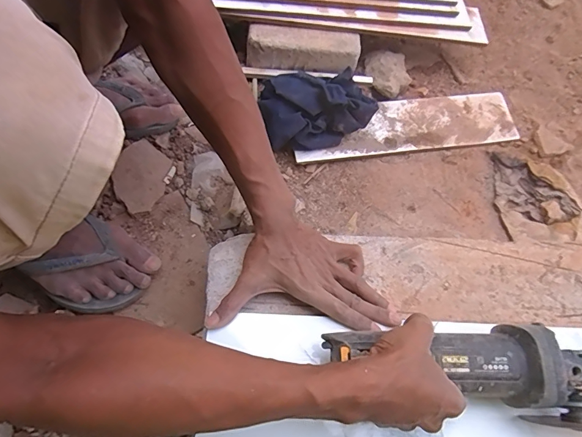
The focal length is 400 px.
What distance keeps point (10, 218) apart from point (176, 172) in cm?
42.8

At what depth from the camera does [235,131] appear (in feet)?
1.25

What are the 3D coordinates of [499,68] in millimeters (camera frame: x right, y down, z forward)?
(392, -281, 747)

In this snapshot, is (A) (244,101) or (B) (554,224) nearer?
(A) (244,101)

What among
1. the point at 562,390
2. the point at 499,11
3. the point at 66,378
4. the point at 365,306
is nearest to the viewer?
the point at 66,378

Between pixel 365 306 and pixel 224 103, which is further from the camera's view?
pixel 365 306

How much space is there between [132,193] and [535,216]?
612 mm

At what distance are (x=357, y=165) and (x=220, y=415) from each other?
0.46 metres

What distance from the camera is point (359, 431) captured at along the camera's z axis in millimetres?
392

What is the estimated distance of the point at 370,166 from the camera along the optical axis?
0.65m

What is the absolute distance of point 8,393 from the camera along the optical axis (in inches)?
8.91

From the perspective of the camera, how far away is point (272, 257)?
0.43m

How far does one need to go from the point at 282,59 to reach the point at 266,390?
0.53 metres

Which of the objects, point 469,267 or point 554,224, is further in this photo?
point 554,224

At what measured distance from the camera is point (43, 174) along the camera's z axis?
0.598 ft

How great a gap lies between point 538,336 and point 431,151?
363 mm

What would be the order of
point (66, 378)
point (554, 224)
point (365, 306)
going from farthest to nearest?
point (554, 224)
point (365, 306)
point (66, 378)

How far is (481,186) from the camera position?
64.0 centimetres

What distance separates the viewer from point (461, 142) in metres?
0.66

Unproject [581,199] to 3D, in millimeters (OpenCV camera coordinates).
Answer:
(464, -31, 635)

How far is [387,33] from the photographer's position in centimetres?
67.1

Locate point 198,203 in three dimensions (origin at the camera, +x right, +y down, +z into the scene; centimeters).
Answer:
(-13.8, -2.2, 59.3)

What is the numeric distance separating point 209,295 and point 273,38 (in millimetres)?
422
